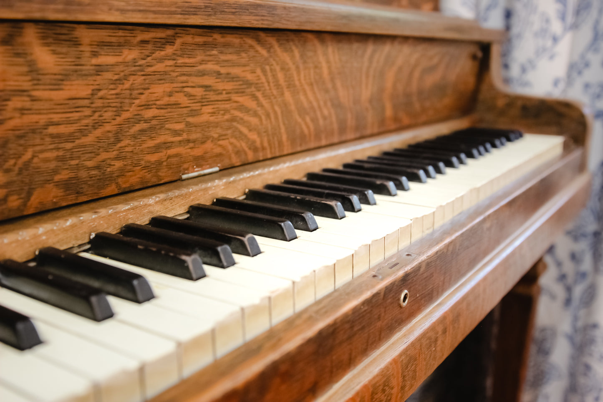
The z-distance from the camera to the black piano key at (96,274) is 517 mm.
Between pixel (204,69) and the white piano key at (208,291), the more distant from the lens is pixel (204,69).
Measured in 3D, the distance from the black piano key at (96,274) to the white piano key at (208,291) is 75 mm.
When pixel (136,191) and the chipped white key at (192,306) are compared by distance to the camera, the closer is the chipped white key at (192,306).
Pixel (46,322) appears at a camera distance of 473 mm.
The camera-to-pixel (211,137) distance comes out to 740 mm.
